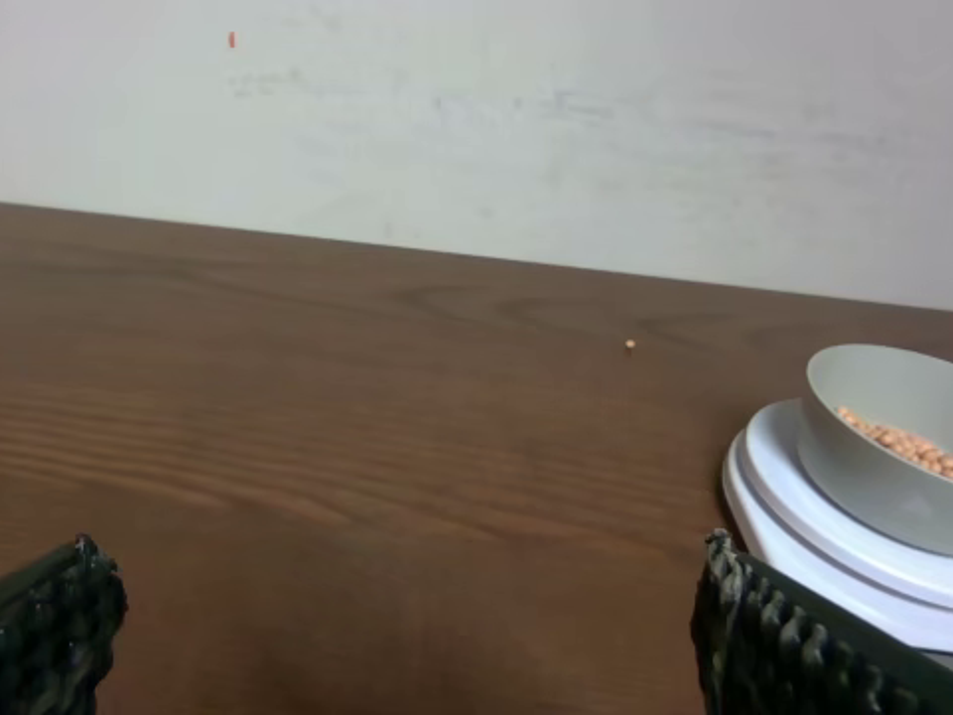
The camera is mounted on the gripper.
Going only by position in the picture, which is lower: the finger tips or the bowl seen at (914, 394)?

the finger tips

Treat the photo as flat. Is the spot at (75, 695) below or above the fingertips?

below

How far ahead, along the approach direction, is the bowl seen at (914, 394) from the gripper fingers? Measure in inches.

9.0in

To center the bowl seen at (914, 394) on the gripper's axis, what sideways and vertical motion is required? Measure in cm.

right 26.9cm, down 9.6cm

